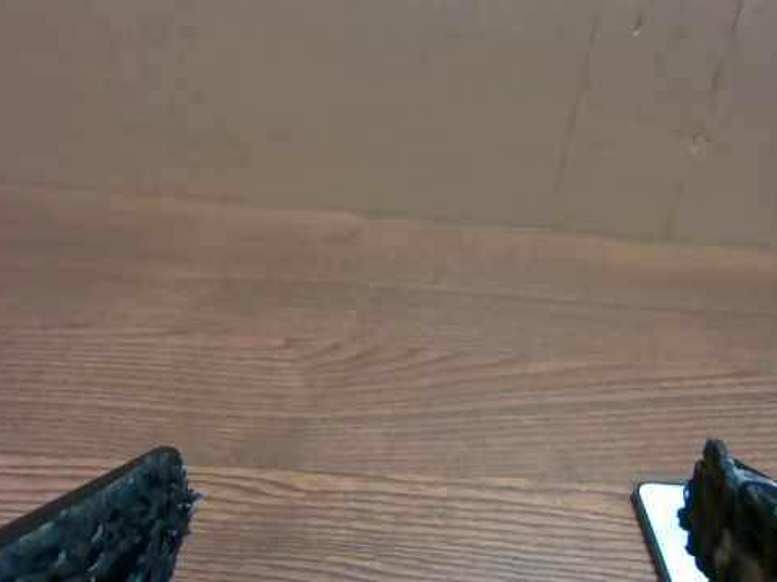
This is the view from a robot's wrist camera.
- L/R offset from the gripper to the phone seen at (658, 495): right: 12.1 cm
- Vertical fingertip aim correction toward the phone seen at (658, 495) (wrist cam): down
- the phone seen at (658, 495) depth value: 29.9 cm
